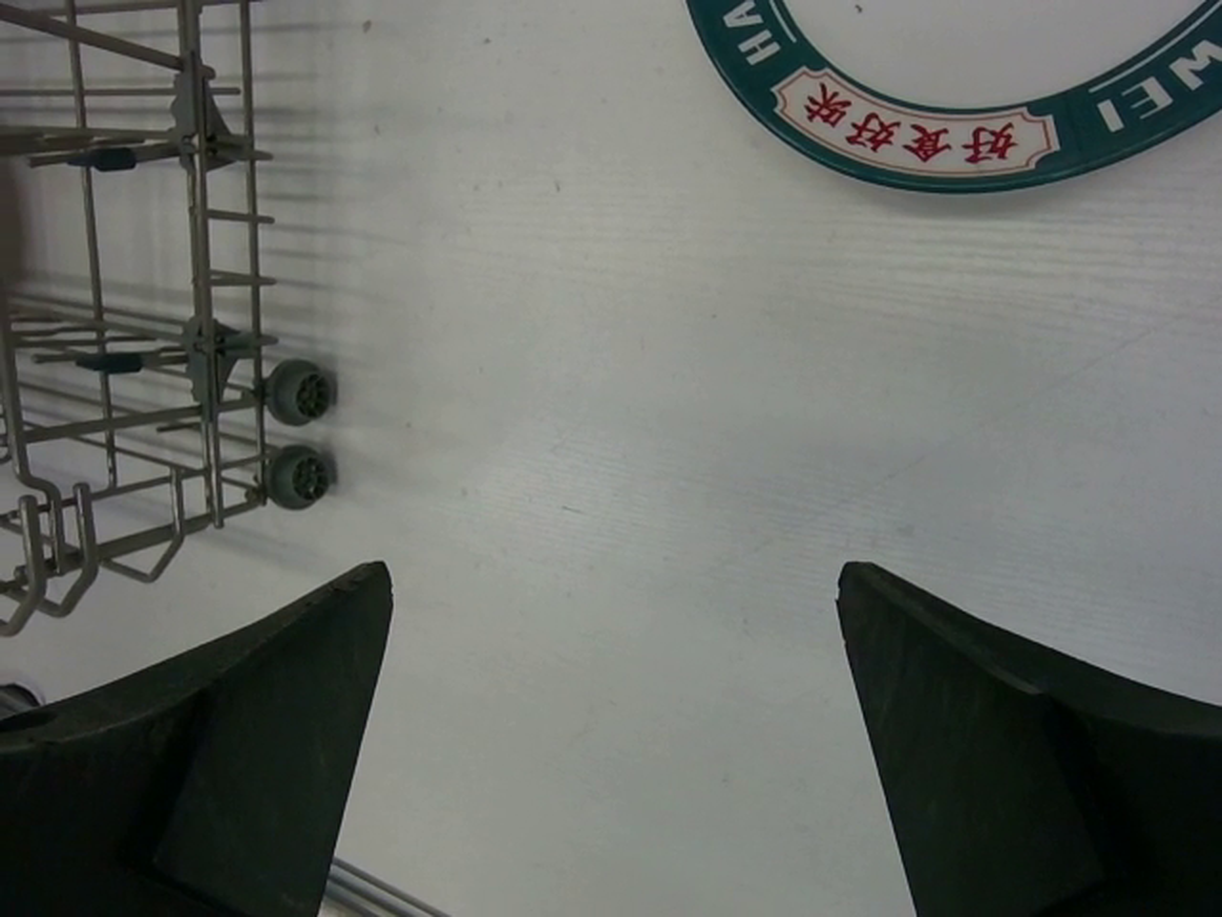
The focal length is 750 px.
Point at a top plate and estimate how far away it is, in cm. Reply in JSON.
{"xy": [884, 134], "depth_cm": 24.0}
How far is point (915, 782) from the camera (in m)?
0.112
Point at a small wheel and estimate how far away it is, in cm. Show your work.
Position in the image: (298, 390)
Opposite edges: (266, 392), (333, 392)
Size in pixels = 333 - 266 = 67 px
Real size ≈ 3.4 cm
Depth = focal length · real size / size in pixels = 750 · 3.4 / 67 = 38.1 cm
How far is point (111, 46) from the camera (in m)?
0.316
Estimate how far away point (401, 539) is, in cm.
40.8
